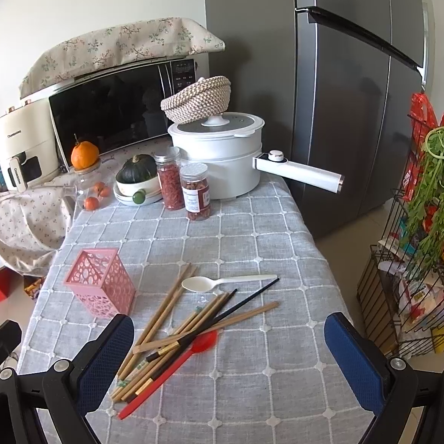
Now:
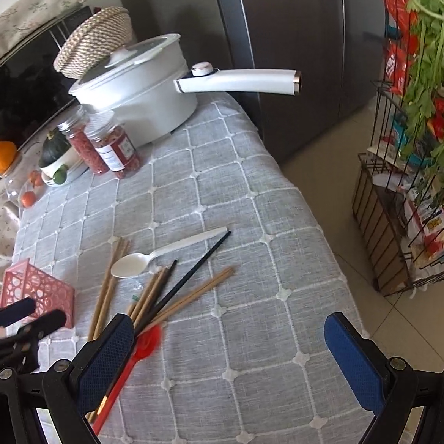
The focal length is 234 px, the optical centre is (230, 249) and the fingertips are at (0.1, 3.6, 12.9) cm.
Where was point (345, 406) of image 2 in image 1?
[348, 404]
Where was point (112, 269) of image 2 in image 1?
[182, 283]
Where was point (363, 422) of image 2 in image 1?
[362, 420]
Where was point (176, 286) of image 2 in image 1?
[234, 307]
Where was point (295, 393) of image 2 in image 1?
[314, 390]
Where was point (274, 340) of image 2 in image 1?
[302, 352]
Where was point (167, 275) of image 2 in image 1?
[228, 298]
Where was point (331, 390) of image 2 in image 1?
[338, 391]
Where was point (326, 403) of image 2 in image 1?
[335, 400]
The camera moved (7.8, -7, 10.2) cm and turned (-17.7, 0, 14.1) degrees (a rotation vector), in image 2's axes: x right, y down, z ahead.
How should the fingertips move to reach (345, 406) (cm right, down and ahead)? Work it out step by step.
Match in image 1: (348, 404)
Lens distortion: noticeable, but triangulation still works here
Corrected for the turn = (348, 404) rotated by (17.7, 0, -14.1) degrees = (356, 288)
Shift in y = 288 - 406 = -118 px
Pixels from centre = 288 - 249 = 39 px
Depth = (focal length · move down - pixels from centre · move ahead) / shift = (234 · (-7) - 39 · 10.2) / (-118) = (-1638 - 397.8) / (-118) = -2035.8 / (-118) = 17.3 cm
Right of the camera ≈ 11.5 cm
Down from the camera ≈ 15.7 cm
Offset = (right, down, depth) - fingertips = (11.5, 15.7, 17.3) - (0.1, 3.6, 12.9) = (11.4, 12.1, 4.4) cm
Between the fingers? no
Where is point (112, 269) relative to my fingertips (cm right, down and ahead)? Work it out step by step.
Match in image 1: (182, 283)
Lens distortion: too large to triangulate
Depth ≈ 28.0 cm
Right of the camera ≈ -15.5 cm
Down from the camera ≈ 2.7 cm
Offset = (right, down, depth) - fingertips = (-15.5, 2.7, 28.0) - (0.1, 3.6, 12.9) = (-15.6, -0.9, 15.1) cm
Between the fingers? no
